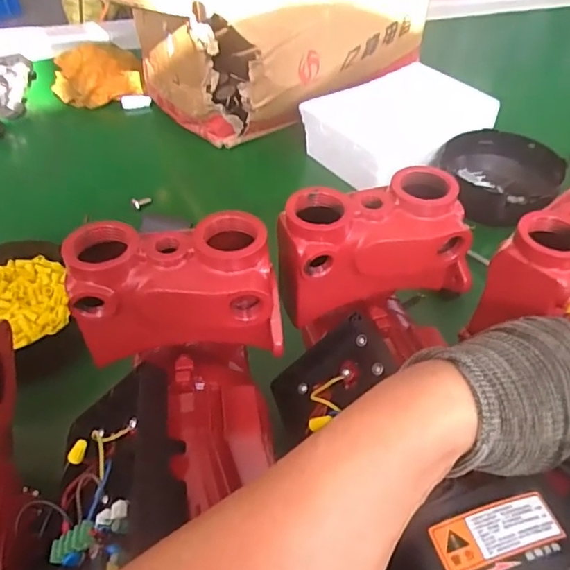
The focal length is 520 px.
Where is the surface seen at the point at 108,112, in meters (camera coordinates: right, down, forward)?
(-0.269, -0.262, 0.786)

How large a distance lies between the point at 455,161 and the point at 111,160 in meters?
0.51

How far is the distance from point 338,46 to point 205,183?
0.863 ft

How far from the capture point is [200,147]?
0.74 m

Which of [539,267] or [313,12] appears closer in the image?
[539,267]

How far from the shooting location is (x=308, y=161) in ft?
2.36

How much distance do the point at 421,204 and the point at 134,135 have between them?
1.977ft

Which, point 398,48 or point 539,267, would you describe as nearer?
point 539,267

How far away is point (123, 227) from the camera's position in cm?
29.4

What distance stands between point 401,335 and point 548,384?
12.9cm

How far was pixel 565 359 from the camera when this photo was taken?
9.97 inches

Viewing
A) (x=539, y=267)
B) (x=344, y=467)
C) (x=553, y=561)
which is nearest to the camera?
(x=344, y=467)

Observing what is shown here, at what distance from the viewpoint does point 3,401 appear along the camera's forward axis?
306 mm

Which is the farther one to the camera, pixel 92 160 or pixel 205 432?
pixel 92 160

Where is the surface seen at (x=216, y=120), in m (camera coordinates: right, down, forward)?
(-0.092, -0.219, 0.685)

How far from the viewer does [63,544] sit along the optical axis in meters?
0.28

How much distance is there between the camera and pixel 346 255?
0.32 meters

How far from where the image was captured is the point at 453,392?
22.7 centimetres

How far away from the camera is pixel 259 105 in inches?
24.79

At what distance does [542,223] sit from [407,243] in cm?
7.9

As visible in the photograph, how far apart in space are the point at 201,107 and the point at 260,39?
14.0 cm

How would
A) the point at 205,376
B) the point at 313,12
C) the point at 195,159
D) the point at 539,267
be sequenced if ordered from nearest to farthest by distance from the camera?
1. the point at 539,267
2. the point at 205,376
3. the point at 313,12
4. the point at 195,159

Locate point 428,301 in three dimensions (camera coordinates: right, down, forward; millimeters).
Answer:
(150, 18, 539)
